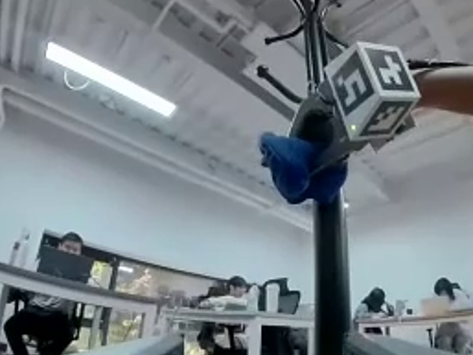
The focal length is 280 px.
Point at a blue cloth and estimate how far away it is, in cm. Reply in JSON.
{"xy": [291, 159], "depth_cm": 35.8}
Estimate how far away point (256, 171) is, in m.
4.332
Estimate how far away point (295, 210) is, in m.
4.482
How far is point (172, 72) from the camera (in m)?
2.588
